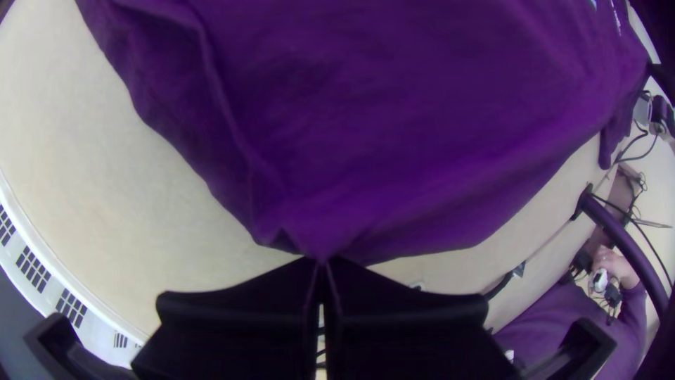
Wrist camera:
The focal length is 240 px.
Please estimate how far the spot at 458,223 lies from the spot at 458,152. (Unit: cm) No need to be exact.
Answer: I get 5 centimetres.
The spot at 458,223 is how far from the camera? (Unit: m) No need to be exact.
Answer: About 0.14 metres from the camera.
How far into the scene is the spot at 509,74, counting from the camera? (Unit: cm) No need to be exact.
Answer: Around 10 centimetres.
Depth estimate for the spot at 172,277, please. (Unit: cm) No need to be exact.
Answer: The spot at 172,277 sits about 15 centimetres away.
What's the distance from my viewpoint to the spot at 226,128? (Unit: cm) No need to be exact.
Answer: Approximately 10 centimetres.
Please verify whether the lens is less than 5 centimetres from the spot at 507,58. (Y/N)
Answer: N.
